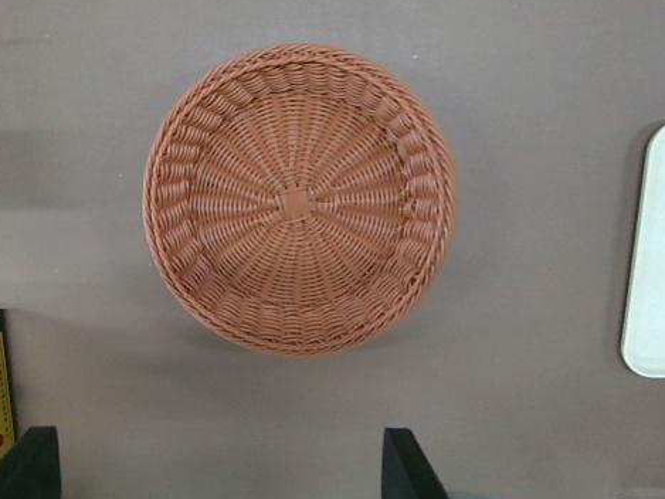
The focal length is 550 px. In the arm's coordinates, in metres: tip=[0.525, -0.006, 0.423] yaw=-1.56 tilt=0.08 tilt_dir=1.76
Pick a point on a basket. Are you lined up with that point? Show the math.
Basket: pixel (298, 196)
Where the gripper would land: (284, 238)
Gap right in the picture ≈ 0.013 m
Gap up in the picture ≈ 0.044 m
Picture right, in the arm's axes = (cos(yaw), sin(yaw)) = (cos(-1.56), sin(-1.56)) = (0.011, -1.000)
Picture up, in the arm's axes = (-sin(yaw), cos(yaw)) = (1.000, 0.011)
Move = gap right × picture right + gap up × picture up = 0.013 × (0.011, -1.000) + 0.044 × (1.000, 0.011) = (0.044, -0.013) m
Target = tip + move = (0.525, -0.006) + (0.044, -0.013) = (0.569, -0.019) m
Length of the move = √(0.044² + (-0.013)²) = 0.046 m
Lined up (within 0.02 m)? 0.046 ≥ 0.02, so no
